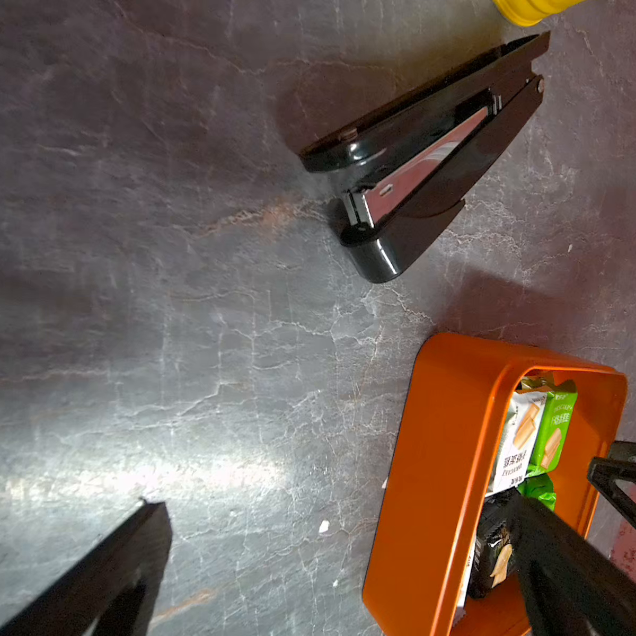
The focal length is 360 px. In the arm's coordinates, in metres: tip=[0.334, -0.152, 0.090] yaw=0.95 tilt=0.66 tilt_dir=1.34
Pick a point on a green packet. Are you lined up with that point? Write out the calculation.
Green packet: pixel (561, 400)
Where the gripper would land if lowered straight down: (236, 402)
Gap right in the picture ~ 0.239 m
Gap up in the picture ~ -0.053 m
Picture right, in the arm's axes = (cos(yaw), sin(yaw)) = (cos(0.95), sin(0.95)) = (0.582, 0.813)
Picture up, in the arm's axes = (-sin(yaw), cos(yaw)) = (-0.813, 0.582)
Move = gap right * picture right + gap up * picture up = 0.239 * (0.582, 0.813) + (-0.053) * (-0.813, 0.582) = (0.182, 0.163) m
New position = tip + move = (0.334, -0.152) + (0.182, 0.163) = (0.516, 0.011) m
Distance to move = sqrt(0.182**2 + 0.163**2) = 0.244 m
Lined up (within 0.02 m)? 0.244 >= 0.02, so no
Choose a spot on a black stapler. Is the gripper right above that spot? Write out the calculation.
Black stapler: pixel (423, 147)
Where the gripper would land if lowered straight down: (236, 402)
Gap right in the picture ~ 0.085 m
Gap up in the picture ~ 0.104 m
Picture right, in the arm's axes = (cos(yaw), sin(yaw)) = (cos(0.95), sin(0.95)) = (0.582, 0.813)
Picture up, in the arm's axes = (-sin(yaw), cos(yaw)) = (-0.813, 0.582)
Move = gap right * picture right + gap up * picture up = 0.085 * (0.582, 0.813) + 0.104 * (-0.813, 0.582) = (-0.035, 0.130) m
New position = tip + move = (0.334, -0.152) + (-0.035, 0.130) = (0.299, -0.022) m
Distance to move = sqrt((-0.035)**2 + 0.130**2) = 0.135 m
Lined up (within 0.02 m)? 0.135 >= 0.02, so no
